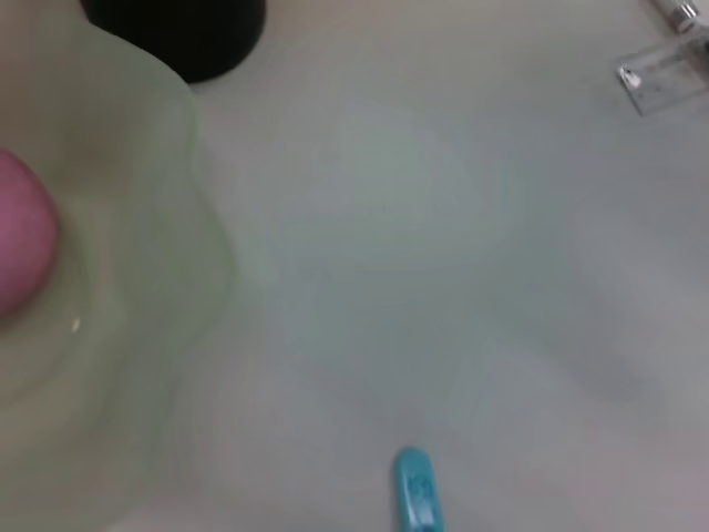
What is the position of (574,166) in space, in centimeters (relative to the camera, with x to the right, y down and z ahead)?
(10.3, -4.6, 30.7)

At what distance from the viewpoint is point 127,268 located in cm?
26.5

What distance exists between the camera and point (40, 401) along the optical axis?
0.852ft

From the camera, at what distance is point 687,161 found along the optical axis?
1.026 ft

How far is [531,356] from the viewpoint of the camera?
0.284m

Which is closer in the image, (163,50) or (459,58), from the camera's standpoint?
(163,50)

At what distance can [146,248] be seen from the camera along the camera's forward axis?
0.257 meters

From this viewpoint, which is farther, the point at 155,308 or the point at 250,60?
the point at 250,60

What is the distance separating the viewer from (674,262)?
0.300 m

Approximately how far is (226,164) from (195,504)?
13.9 centimetres

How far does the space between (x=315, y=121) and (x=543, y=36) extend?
11.8 cm

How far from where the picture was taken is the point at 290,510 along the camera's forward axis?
26.1 cm

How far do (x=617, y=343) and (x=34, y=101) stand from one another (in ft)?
0.838

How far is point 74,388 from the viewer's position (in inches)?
10.29

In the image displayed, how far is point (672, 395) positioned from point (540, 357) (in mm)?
58

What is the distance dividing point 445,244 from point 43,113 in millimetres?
171

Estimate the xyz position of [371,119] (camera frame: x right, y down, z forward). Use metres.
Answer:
(0.011, -0.068, 0.304)

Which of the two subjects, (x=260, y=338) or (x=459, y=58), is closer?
(x=260, y=338)

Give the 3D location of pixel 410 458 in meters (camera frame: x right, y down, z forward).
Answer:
(0.025, 0.075, 0.267)

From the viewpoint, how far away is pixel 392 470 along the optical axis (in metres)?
0.268
